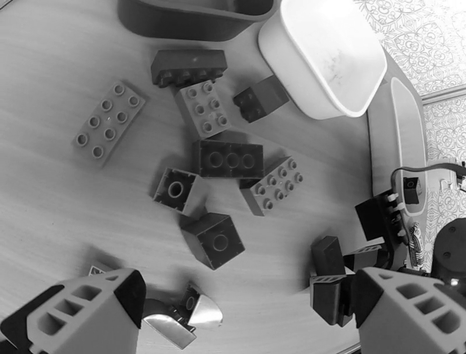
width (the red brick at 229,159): 3.3 cm
